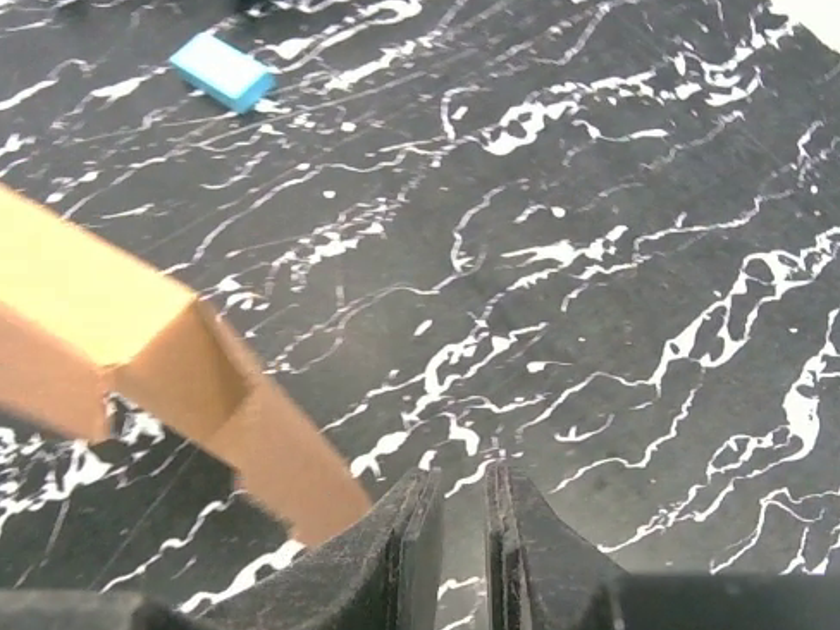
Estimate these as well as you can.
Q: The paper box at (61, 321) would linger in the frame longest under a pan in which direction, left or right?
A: left
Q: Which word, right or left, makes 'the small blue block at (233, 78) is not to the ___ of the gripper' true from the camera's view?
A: right
